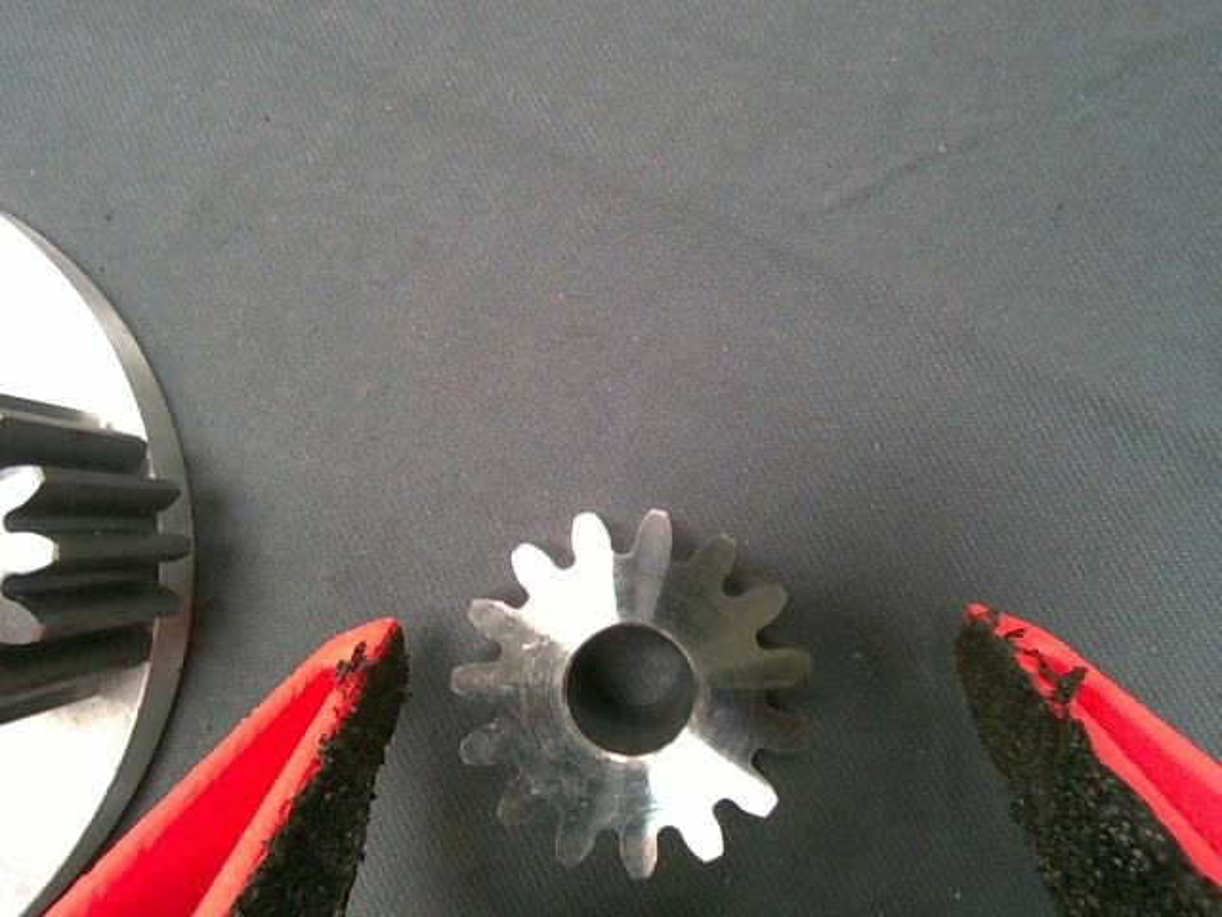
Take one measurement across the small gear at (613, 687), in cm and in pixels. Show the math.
Actual size ≈ 4.0 cm
Endpoints: (499, 657), (805, 738)
Apparent size = √((805 - 499)² + (738 - 657)²) = 317 px
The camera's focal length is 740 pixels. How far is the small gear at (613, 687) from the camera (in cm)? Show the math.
Depth = focal length · actual size / apparent size = 740 · 4.0 / 317 = 9.3 cm
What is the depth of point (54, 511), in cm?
8.4
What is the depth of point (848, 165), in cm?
11.3
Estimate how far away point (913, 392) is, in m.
0.11
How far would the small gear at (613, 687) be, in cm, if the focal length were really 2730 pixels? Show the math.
Depth = focal length · actual size / apparent size = 2730 · 4.0 / 317 = 34.4 cm
